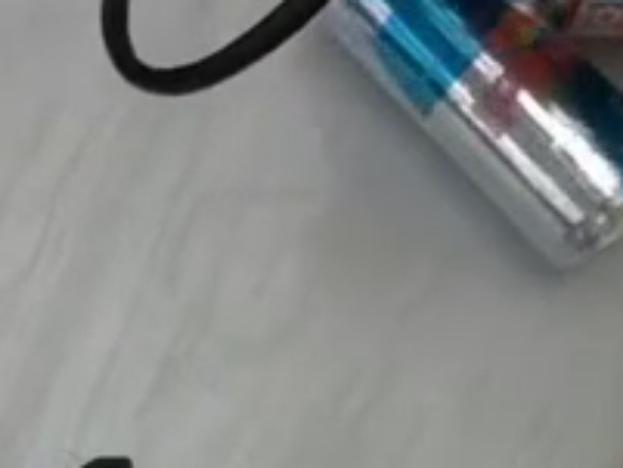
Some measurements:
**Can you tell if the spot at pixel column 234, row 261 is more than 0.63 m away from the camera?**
Nope.

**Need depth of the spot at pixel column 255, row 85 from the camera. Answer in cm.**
35.2 cm.

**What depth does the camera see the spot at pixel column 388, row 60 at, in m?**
0.334 m.

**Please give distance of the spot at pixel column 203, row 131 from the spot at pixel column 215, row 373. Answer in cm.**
8.3 cm.

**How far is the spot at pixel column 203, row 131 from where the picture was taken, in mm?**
344 mm.

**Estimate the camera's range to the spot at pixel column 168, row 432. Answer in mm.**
310 mm.

